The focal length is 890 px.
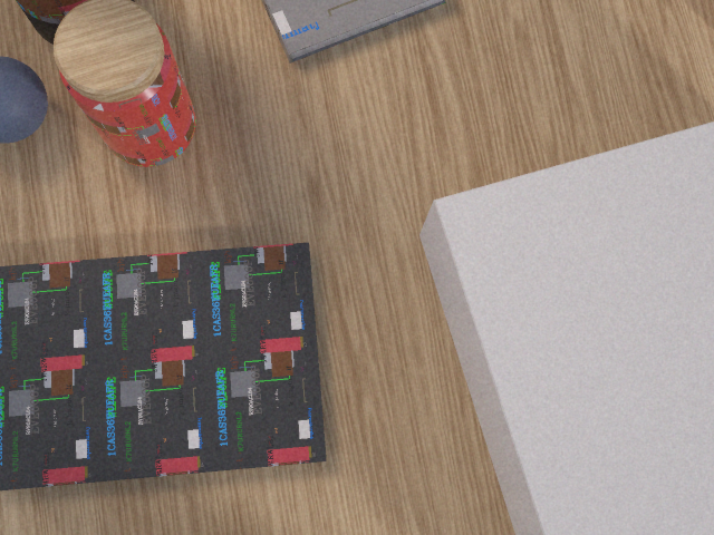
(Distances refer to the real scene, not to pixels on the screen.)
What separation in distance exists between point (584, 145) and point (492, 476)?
0.782 feet

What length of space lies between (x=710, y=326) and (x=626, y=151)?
114 millimetres

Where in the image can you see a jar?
(125, 80)

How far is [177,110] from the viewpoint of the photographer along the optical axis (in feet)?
1.833

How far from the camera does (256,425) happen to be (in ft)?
1.858

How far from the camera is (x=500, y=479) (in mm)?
567

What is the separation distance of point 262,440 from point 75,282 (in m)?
0.161

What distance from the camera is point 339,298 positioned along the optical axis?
59.8cm

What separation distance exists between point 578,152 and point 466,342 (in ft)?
0.567

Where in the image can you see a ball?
[1, 99]

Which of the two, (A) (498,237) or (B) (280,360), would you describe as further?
(B) (280,360)

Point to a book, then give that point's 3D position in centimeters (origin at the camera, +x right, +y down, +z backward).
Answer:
(153,366), at (-13.1, 6.4, -57.2)

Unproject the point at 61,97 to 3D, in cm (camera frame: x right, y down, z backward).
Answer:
(-20.6, -11.9, -62.1)

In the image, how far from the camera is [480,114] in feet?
2.062

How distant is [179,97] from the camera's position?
0.551 m

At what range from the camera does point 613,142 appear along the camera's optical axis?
2.058 ft

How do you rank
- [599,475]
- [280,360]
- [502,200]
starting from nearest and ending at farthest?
[599,475]
[502,200]
[280,360]

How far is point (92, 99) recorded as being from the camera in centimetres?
50.6

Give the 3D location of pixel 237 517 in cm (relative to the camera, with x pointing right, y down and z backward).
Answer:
(-7.6, 16.0, -56.6)
